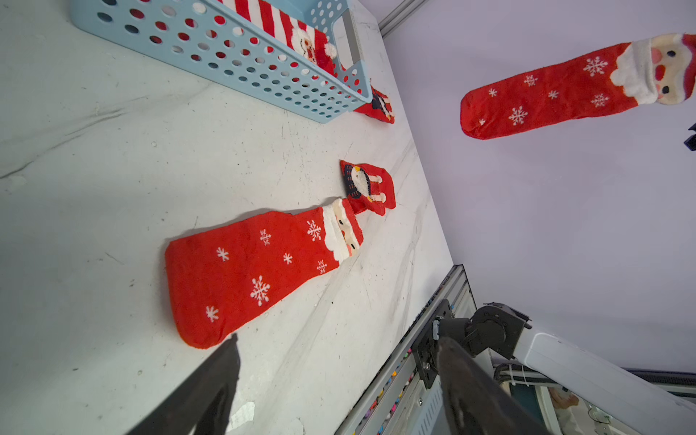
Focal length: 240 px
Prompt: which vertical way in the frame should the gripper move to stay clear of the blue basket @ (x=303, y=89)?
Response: down

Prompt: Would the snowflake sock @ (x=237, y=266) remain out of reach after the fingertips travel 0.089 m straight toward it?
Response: Yes

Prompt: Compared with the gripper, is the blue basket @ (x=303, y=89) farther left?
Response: Yes

